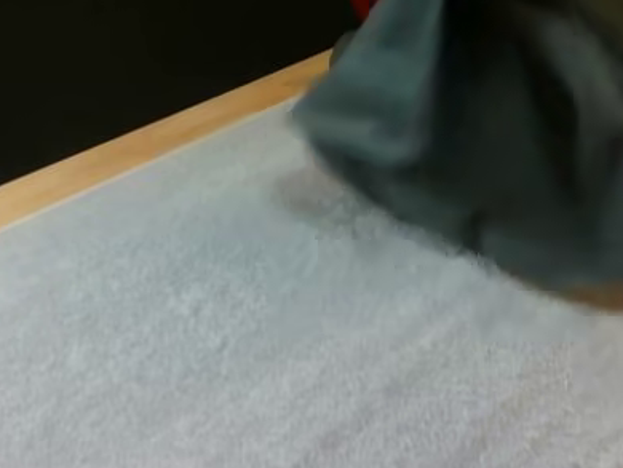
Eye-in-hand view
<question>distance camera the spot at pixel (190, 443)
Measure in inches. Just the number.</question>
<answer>21.1</answer>
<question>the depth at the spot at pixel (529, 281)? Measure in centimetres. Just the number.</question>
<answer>62.1</answer>
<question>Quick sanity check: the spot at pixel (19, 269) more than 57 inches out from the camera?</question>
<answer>no</answer>
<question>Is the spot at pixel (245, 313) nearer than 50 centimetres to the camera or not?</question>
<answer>no</answer>
